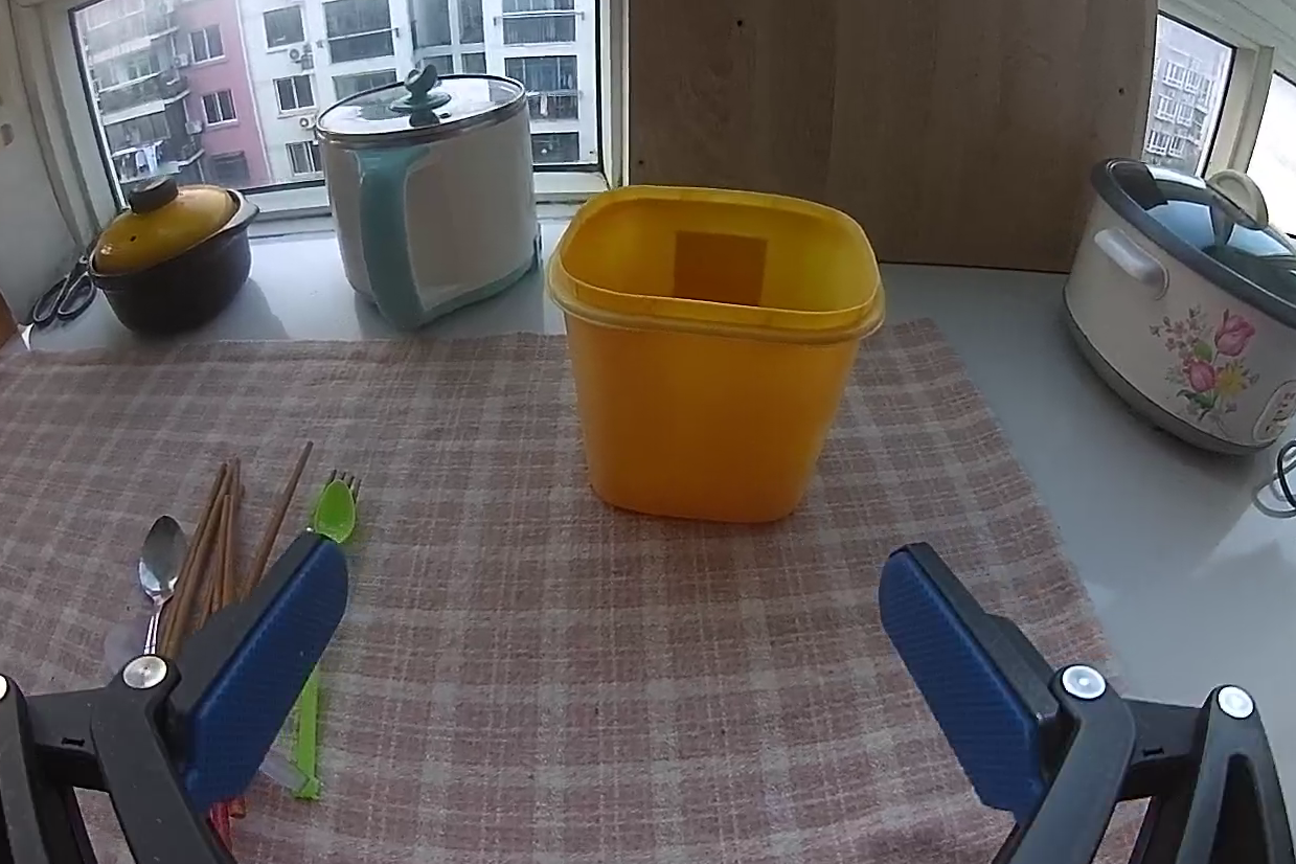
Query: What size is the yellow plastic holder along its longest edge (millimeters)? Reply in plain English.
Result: Lengthwise, the yellow plastic holder comes in at around 173 mm.
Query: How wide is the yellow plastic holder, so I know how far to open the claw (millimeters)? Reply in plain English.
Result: Edge to edge, the yellow plastic holder spans 120 mm.
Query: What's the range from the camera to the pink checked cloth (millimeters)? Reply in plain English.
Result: In this image, the depth of the pink checked cloth is roughly 238 mm.
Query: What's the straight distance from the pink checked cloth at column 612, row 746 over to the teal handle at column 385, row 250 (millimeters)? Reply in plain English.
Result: As the crow flies, the pink checked cloth at column 612, row 746 to the teal handle at column 385, row 250 is 324 mm.
